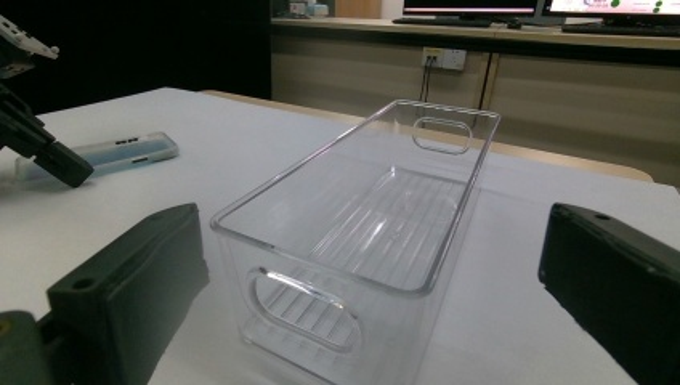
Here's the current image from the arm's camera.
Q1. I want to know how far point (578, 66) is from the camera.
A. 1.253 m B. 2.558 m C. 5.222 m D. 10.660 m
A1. A

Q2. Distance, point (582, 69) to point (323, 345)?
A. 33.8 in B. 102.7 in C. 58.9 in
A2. C

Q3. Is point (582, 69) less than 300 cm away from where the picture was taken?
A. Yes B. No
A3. A

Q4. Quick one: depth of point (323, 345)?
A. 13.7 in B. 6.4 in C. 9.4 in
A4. B

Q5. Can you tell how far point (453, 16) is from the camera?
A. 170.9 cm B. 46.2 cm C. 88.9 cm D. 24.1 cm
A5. A

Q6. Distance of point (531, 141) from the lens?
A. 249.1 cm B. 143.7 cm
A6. B

